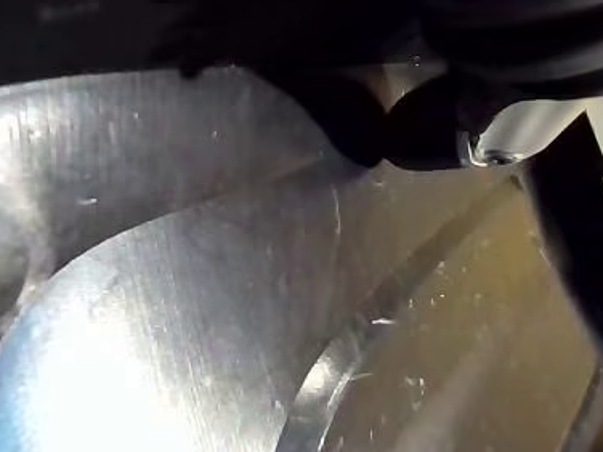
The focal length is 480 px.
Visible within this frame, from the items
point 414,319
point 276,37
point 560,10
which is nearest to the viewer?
point 560,10

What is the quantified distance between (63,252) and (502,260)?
0.444ft

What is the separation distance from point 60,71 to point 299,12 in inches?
2.26

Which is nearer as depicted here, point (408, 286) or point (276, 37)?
point (276, 37)

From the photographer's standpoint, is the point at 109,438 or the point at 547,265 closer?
the point at 109,438

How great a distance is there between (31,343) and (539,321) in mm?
145

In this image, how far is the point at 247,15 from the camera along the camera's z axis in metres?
0.112

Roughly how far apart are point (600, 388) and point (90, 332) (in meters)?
0.146

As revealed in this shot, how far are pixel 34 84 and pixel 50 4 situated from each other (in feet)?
0.058

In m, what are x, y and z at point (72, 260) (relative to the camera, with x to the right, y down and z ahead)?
(-0.052, 0.008, 0.106)

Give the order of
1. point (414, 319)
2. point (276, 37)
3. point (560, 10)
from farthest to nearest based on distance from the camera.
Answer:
point (414, 319) → point (276, 37) → point (560, 10)

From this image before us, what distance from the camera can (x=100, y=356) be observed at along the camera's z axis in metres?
0.107

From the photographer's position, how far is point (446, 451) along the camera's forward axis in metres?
0.110

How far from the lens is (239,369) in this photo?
119mm

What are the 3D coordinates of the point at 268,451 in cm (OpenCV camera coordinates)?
(-0.7, 4.5, 10.0)

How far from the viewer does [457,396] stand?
5.52 inches

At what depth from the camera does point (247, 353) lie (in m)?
0.120

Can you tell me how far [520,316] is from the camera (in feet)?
0.520

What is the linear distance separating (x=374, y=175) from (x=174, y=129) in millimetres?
49

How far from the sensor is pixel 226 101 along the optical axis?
4.69 inches

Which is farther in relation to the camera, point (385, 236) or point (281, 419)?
point (385, 236)

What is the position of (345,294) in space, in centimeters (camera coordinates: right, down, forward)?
(1.3, 2.0, 14.5)

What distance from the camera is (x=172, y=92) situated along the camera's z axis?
0.369ft
